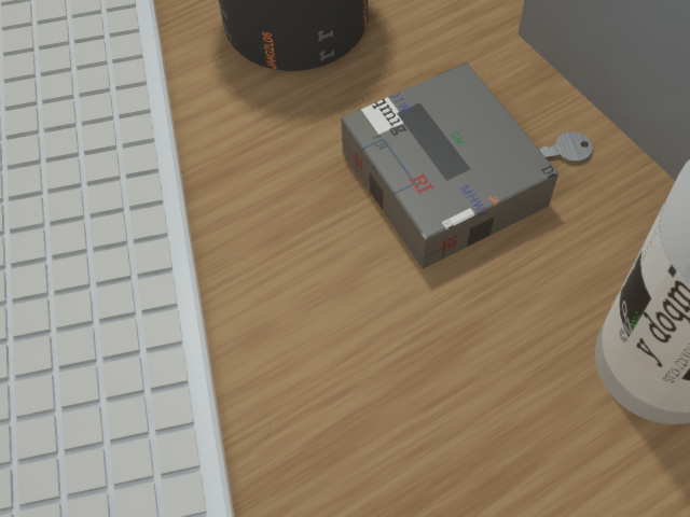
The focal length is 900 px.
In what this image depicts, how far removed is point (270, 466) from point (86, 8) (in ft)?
0.907

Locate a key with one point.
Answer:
[569,149]

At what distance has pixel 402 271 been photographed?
429mm

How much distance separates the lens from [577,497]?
37.4 cm

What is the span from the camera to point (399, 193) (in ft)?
1.367

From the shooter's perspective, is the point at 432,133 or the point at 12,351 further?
the point at 432,133

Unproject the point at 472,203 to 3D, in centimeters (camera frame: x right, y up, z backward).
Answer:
(5.8, 2.5, -41.3)

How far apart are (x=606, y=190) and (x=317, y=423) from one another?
18.5 centimetres

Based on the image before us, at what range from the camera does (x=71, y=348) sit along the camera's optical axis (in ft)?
1.298

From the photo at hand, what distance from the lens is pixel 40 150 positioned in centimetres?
45.4

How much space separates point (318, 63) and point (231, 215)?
0.328ft

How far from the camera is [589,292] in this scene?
42.1 centimetres

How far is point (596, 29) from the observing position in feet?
1.447

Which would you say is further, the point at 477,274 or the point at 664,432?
the point at 477,274

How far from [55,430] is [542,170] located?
0.245 metres

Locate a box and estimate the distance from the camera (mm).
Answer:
(446, 164), 424 mm

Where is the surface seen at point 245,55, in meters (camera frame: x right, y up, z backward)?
(-0.054, 0.110, -0.489)

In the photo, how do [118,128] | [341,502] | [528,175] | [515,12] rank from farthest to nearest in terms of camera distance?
[515,12] → [118,128] → [528,175] → [341,502]

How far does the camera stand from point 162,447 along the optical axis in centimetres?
37.2
